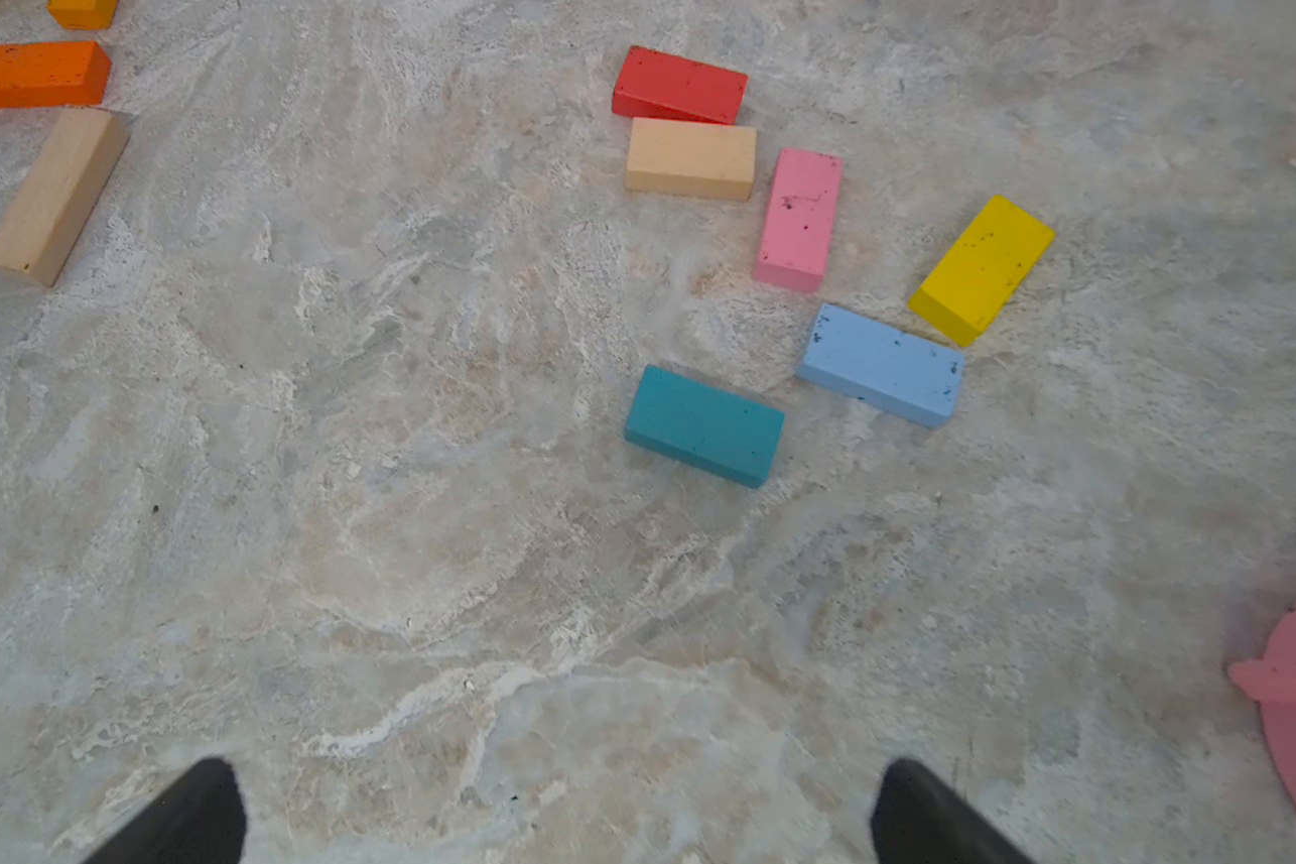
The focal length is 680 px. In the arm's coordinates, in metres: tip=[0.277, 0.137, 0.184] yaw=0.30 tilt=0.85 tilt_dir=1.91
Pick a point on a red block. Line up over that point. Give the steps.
Red block: pixel (663, 86)
Going straight down, the gripper lands at: (588, 743)
Gap right in the image ≈ 0.038 m
Gap up in the image ≈ 0.277 m
Image right, in the arm's axes = (cos(yaw), sin(yaw)) = (cos(0.30), sin(0.30)) = (0.955, 0.296)
Image up, in the arm's axes = (-sin(yaw), cos(yaw)) = (-0.296, 0.955)
Move = gap right * image right + gap up * image up = 0.038 * (0.955, 0.296) + 0.277 * (-0.296, 0.955) = (-0.046, 0.276) m
New position = tip + move = (0.277, 0.137) + (-0.046, 0.276) = (0.231, 0.413) m
Length of the move = sqrt((-0.046)^2 + 0.276^2) = 0.280 m
Already lined up (within 0.02 m)? 0.280 >= 0.02, so no
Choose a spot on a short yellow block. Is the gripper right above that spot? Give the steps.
Short yellow block: pixel (986, 266)
Going straight down, the gripper lands at: (588, 743)
Gap right in the image ≈ 0.174 m
Gap up in the image ≈ 0.179 m
Image right, in the arm's axes = (cos(yaw), sin(yaw)) = (cos(0.30), sin(0.30)) = (0.955, 0.296)
Image up, in the arm's axes = (-sin(yaw), cos(yaw)) = (-0.296, 0.955)
Move = gap right * image right + gap up * image up = 0.174 * (0.955, 0.296) + 0.179 * (-0.296, 0.955) = (0.113, 0.222) m
New position = tip + move = (0.277, 0.137) + (0.113, 0.222) = (0.390, 0.359) m
Length of the move = sqrt(0.113^2 + 0.222^2) = 0.249 m
Lined up (within 0.02 m)? 0.249 >= 0.02, so no
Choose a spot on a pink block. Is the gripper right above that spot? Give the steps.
Pink block: pixel (798, 228)
Going straight down, the gripper lands at: (588, 743)
Gap right in the image ≈ 0.095 m
Gap up in the image ≈ 0.200 m
Image right, in the arm's axes = (cos(yaw), sin(yaw)) = (cos(0.30), sin(0.30)) = (0.955, 0.296)
Image up, in the arm's axes = (-sin(yaw), cos(yaw)) = (-0.296, 0.955)
Move = gap right * image right + gap up * image up = 0.095 * (0.955, 0.296) + 0.200 * (-0.296, 0.955) = (0.032, 0.219) m
New position = tip + move = (0.277, 0.137) + (0.032, 0.219) = (0.309, 0.356) m
Length of the move = sqrt(0.032^2 + 0.219^2) = 0.221 m
Lined up (within 0.02 m)? 0.221 >= 0.02, so no
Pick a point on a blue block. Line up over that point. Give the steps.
Blue block: pixel (690, 421)
Going straight down, the gripper lands at: (588, 743)
Gap right in the image ≈ 0.042 m
Gap up in the image ≈ 0.114 m
Image right, in the arm's axes = (cos(yaw), sin(yaw)) = (cos(0.30), sin(0.30)) = (0.955, 0.296)
Image up, in the arm's axes = (-sin(yaw), cos(yaw)) = (-0.296, 0.955)
Move = gap right * image right + gap up * image up = 0.042 * (0.955, 0.296) + 0.114 * (-0.296, 0.955) = (0.006, 0.121) m
New position = tip + move = (0.277, 0.137) + (0.006, 0.121) = (0.283, 0.258) m
Length of the move = sqrt(0.006^2 + 0.121^2) = 0.121 m
Already lined up (within 0.02 m)? 0.121 >= 0.02, so no
